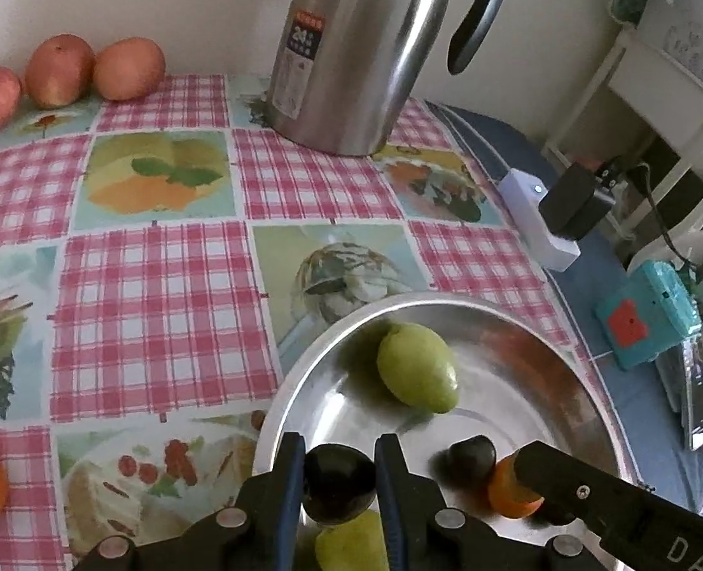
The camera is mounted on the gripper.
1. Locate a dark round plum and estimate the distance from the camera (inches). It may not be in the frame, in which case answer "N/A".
column 338, row 484, 4 in
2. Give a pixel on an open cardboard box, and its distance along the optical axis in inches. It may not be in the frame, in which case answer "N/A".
N/A
